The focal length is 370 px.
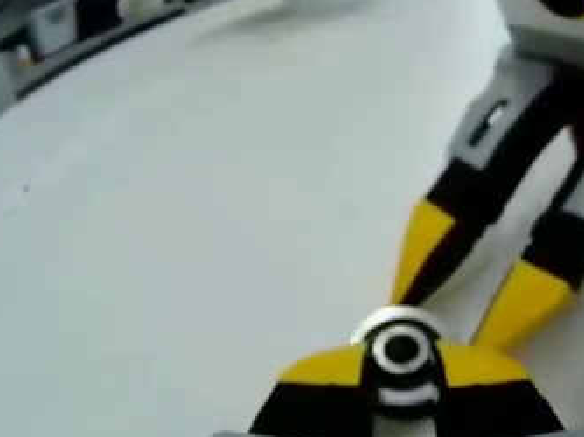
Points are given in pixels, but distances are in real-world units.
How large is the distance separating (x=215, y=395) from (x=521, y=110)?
172 millimetres

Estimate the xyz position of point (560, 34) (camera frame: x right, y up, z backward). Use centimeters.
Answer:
(9.0, 6.4, -9.2)

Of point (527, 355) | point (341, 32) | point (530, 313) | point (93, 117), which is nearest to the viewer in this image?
point (530, 313)

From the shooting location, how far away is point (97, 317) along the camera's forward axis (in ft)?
0.61

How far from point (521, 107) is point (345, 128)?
174 millimetres

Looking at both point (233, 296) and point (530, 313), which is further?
point (233, 296)

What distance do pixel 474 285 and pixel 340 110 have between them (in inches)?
8.08

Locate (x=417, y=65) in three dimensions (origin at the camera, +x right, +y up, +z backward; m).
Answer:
(0.133, 0.170, -0.368)

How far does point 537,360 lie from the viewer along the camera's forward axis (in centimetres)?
11.8

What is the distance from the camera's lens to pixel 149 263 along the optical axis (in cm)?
21.2

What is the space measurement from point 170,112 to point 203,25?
0.57 meters

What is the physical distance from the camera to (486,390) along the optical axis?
7.7cm

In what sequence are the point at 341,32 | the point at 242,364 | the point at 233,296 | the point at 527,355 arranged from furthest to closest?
1. the point at 341,32
2. the point at 233,296
3. the point at 242,364
4. the point at 527,355

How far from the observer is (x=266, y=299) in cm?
17.7

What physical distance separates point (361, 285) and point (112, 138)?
325 millimetres

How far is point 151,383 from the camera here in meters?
0.15

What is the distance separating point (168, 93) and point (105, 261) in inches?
11.28

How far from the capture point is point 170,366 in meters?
0.16

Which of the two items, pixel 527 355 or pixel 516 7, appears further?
pixel 527 355

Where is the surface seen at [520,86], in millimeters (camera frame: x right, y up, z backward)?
(92, 54, -124)

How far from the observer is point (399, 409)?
11.1 centimetres

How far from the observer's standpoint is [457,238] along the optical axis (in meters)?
0.14
